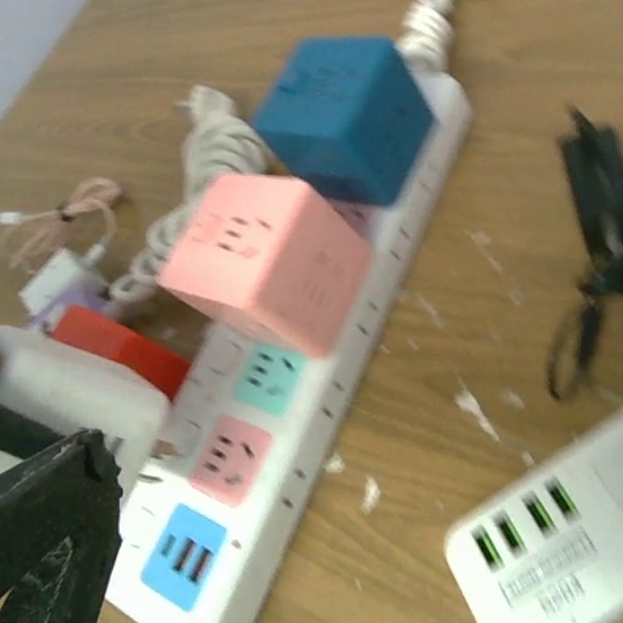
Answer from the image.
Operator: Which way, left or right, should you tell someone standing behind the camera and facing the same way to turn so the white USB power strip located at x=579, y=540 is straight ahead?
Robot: right
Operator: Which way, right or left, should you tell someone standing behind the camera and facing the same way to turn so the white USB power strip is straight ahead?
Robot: right
